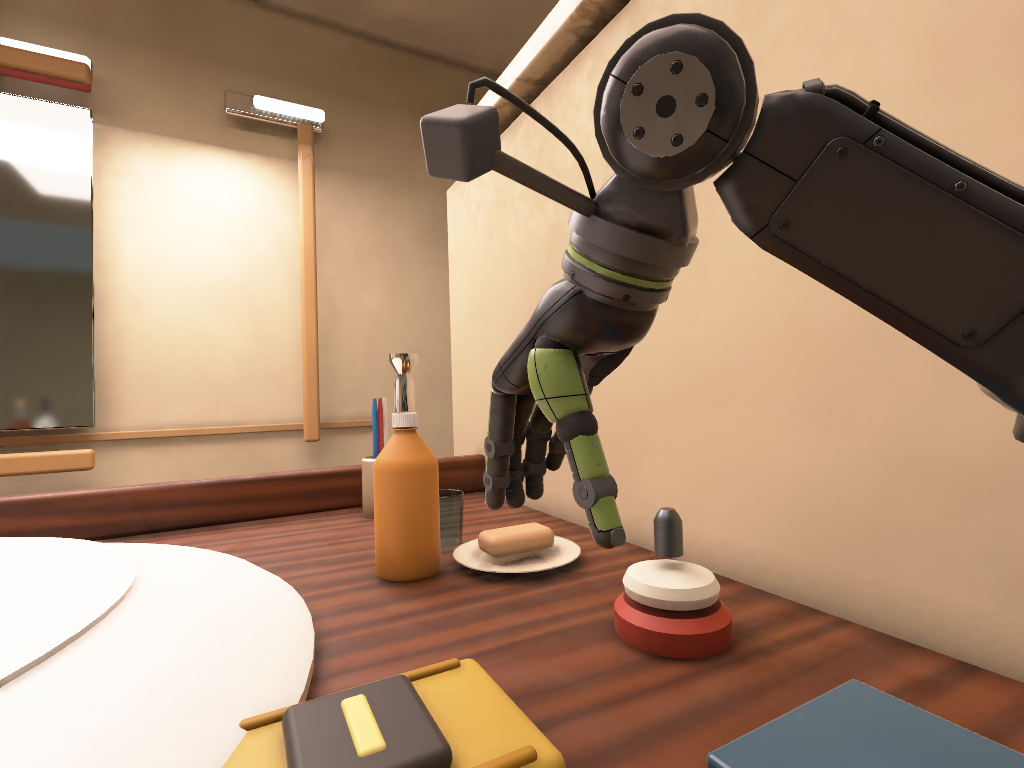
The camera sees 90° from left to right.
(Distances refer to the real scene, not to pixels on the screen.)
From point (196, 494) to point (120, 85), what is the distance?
1832 millimetres

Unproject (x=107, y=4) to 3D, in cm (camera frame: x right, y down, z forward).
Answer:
(-145.6, -136.6, 182.6)

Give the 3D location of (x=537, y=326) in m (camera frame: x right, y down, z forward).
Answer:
(0.014, -0.032, 0.280)

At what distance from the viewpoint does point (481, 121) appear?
19.1 cm

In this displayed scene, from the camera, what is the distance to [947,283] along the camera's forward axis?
0.645 ft

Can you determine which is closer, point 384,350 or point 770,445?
point 770,445

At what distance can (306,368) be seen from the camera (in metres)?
1.981

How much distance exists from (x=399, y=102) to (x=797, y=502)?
8.026 ft

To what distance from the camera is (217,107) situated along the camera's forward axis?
197.9 cm

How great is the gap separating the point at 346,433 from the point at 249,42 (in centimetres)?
162.7

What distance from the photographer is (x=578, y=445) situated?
10.36 inches

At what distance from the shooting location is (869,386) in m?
0.428

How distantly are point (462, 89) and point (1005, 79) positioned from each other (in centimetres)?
252.7

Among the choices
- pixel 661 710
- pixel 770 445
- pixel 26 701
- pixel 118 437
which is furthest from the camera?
pixel 118 437

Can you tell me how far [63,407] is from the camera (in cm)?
165.7

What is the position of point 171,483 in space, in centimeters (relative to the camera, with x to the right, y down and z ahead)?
(-56.4, 16.5, 84.1)

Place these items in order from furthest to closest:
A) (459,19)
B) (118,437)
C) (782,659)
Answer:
(459,19) > (118,437) > (782,659)

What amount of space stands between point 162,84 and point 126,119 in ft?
0.633

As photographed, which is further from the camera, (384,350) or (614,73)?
(384,350)

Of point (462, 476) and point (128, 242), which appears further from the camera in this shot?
point (128, 242)

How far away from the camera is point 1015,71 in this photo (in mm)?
345

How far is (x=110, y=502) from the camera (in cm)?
79.7

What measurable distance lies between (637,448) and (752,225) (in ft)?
1.615
